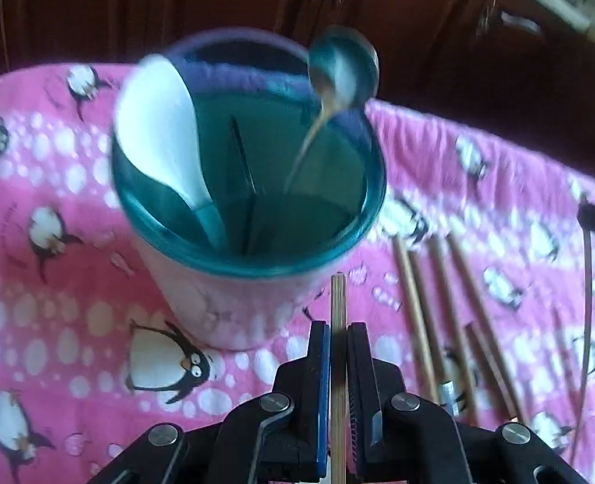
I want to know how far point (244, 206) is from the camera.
16.9 cm

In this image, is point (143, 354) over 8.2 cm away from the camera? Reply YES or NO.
YES

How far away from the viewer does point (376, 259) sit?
27.9 cm

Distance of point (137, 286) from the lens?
22.1 cm

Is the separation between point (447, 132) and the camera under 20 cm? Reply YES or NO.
NO

